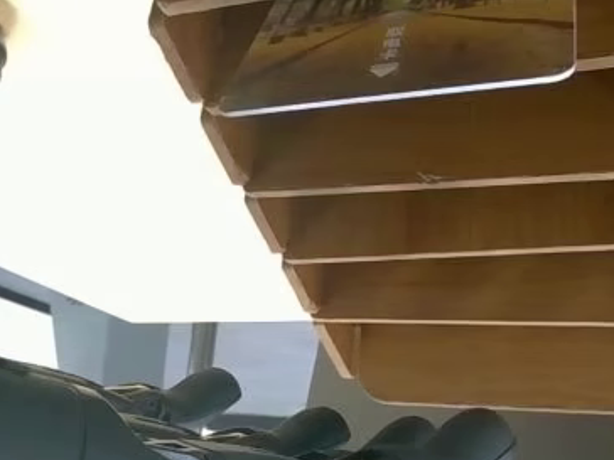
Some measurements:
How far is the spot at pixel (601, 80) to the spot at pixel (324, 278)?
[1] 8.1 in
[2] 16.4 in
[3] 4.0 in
[3] 4.0 in
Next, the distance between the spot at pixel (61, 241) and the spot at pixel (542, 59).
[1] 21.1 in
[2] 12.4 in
[1] 21.1 in
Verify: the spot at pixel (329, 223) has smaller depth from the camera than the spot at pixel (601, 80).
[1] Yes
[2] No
[2] No
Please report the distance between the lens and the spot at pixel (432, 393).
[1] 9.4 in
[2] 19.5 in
[1] 9.4 in
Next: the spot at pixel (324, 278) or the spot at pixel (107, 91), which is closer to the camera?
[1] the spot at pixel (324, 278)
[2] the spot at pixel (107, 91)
[1] the spot at pixel (324, 278)
